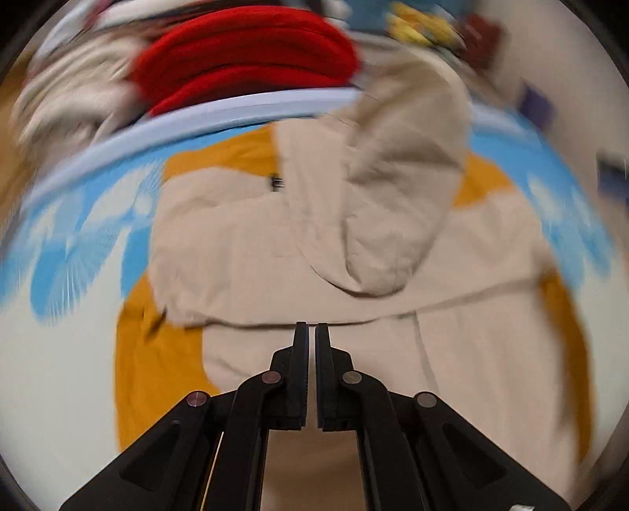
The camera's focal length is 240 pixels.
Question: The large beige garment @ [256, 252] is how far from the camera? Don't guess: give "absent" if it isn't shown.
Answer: 22.7 cm.

